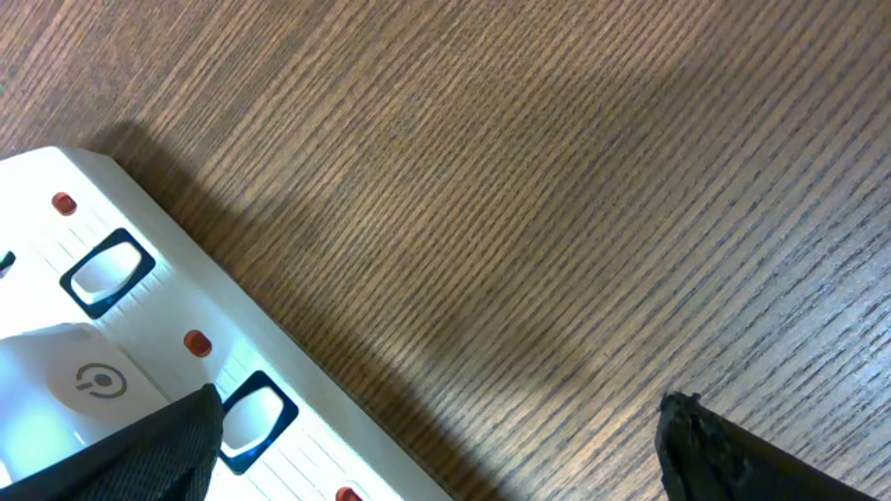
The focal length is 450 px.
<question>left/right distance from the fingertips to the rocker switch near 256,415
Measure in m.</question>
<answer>That's 0.044 metres to the left.</answer>
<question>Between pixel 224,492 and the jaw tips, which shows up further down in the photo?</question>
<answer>Pixel 224,492 is further down in the photo.</answer>
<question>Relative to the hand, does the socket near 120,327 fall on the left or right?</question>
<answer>Left!</answer>
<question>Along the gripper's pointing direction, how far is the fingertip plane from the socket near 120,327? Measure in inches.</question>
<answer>Roughly 0.8 inches.</answer>
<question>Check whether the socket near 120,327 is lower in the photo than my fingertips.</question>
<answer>No.</answer>
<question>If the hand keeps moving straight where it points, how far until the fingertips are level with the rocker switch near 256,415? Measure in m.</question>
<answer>Approximately 0.010 metres.</answer>
